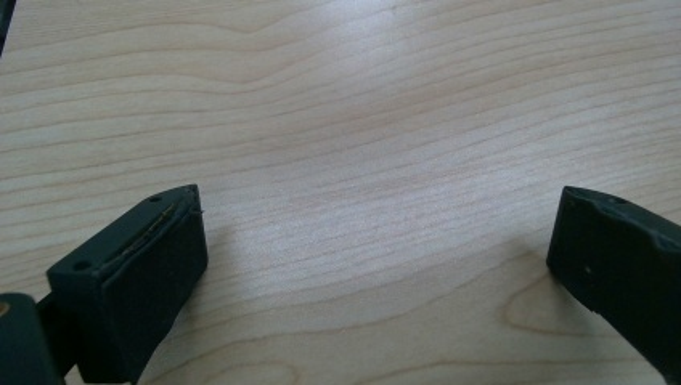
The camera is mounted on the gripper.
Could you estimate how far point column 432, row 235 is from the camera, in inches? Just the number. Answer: 3.9
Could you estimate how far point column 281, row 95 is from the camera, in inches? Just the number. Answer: 4.7
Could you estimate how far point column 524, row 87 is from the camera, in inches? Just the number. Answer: 4.7
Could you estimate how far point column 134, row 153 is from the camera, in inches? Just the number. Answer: 4.3
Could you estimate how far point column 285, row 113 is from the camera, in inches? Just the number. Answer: 4.6
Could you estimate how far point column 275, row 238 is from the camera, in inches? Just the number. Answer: 3.9
